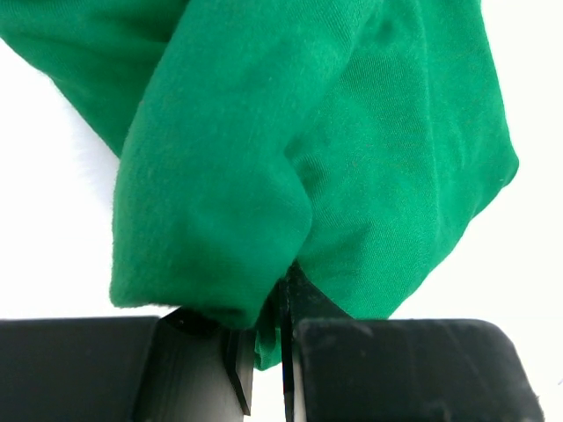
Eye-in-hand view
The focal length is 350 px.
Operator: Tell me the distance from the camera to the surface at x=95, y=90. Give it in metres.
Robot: 0.109 metres
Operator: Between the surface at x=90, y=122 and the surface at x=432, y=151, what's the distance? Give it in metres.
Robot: 0.150 metres
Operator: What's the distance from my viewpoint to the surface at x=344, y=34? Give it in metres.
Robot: 0.118 metres
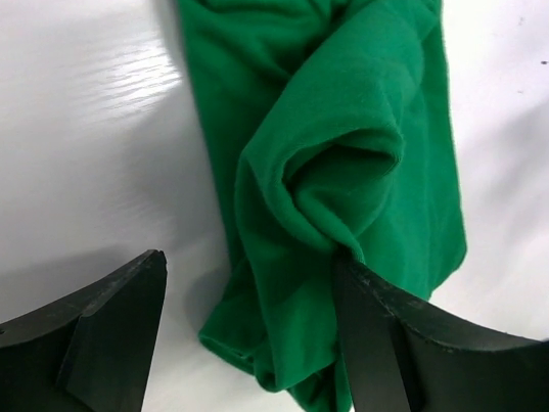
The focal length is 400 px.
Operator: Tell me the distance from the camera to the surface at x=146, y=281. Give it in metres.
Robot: 0.123 metres
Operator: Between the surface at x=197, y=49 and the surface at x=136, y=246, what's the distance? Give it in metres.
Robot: 0.081 metres
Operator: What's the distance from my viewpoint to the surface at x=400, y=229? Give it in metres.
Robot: 0.183 metres
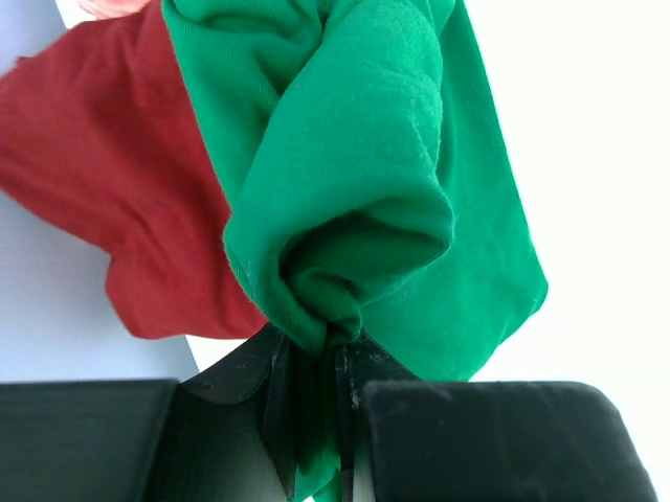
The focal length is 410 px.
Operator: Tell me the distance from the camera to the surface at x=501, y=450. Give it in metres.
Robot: 0.030 metres
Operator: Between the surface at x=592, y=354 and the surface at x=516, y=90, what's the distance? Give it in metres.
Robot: 0.177 metres
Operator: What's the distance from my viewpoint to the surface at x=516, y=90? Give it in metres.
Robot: 0.221 metres
